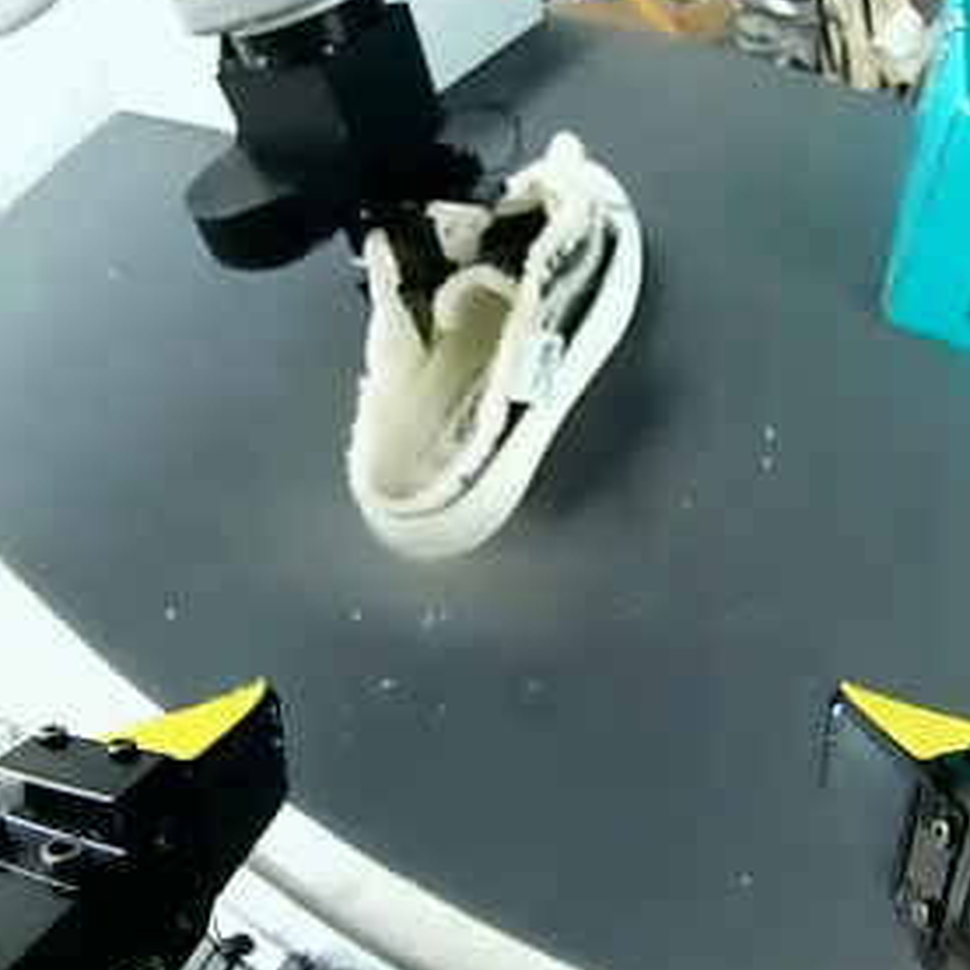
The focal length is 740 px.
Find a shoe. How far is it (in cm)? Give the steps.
Pixel: (442, 418)
Edge pixels: (364, 269), (576, 399)
Size in the image = √((576 - 364)² + (399 - 269)²) = 249 px
True size ≈ 11.9 cm
Distance from the camera = focal length · true size / size in the image = 740 · 11.9 / 249 = 35.4 cm
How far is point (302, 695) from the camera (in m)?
0.31
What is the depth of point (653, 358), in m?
0.41
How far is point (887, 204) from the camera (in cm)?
48.4
